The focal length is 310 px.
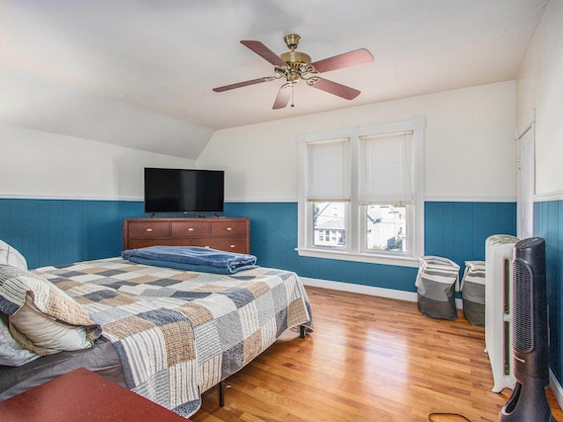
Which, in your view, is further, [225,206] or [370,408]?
[225,206]

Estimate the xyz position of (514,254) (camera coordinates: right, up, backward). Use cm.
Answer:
(118, -22, -156)

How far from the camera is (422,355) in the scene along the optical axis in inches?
92.1

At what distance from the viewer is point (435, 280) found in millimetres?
3102

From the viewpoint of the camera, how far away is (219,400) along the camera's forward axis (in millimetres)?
1786

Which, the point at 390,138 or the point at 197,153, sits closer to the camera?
the point at 390,138

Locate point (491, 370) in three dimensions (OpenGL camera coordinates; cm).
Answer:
(144, -110, -212)

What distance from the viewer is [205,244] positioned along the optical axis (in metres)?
4.44

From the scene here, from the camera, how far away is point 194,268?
2453mm

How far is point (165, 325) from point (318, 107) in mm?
3329

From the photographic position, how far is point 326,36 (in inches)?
90.5

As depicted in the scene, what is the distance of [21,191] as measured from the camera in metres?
3.57

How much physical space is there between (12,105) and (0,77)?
0.36 metres

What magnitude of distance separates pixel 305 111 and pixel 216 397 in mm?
3458

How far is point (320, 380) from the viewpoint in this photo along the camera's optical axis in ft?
6.54

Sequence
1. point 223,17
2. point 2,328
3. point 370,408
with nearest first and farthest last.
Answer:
point 2,328
point 370,408
point 223,17

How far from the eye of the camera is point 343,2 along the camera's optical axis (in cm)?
193

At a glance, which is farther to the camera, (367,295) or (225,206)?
(225,206)

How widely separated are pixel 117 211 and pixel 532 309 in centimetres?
467

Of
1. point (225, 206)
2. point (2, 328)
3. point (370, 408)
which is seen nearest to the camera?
point (2, 328)

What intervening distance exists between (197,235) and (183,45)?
2.60 metres

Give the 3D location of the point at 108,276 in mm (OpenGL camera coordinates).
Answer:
(-1257, -474, -2257)

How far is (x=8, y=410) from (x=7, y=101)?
364cm
